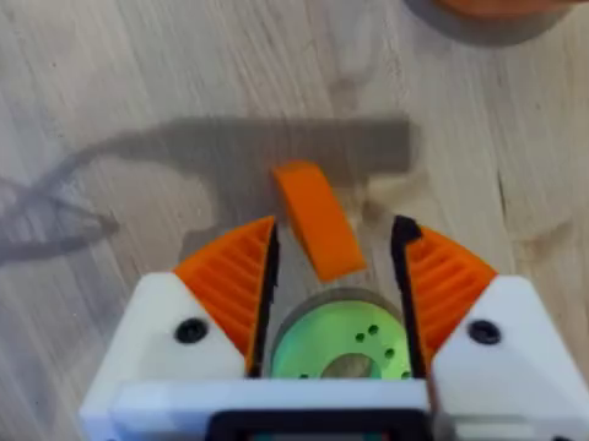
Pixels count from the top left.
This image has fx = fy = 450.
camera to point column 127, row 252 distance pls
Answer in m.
0.248 m from the camera.
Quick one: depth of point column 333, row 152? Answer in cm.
Roughly 25.3 cm.
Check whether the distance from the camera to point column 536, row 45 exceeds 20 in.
No.
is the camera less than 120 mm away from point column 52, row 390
No.
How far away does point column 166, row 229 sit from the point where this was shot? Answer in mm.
That's 249 mm.
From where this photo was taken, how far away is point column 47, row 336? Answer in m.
It's roughly 0.251 m from the lens.
